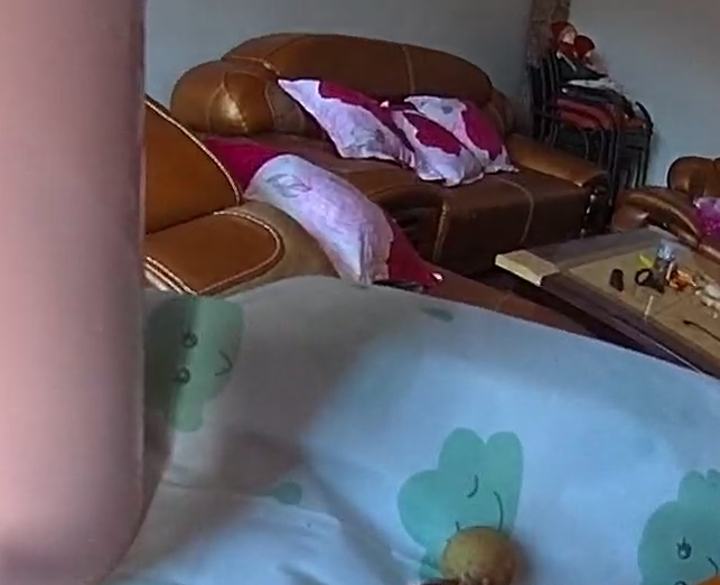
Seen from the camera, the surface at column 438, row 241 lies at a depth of 2.28 m.
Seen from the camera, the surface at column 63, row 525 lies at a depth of 0.17 m.
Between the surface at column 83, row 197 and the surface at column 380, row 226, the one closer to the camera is the surface at column 83, row 197.
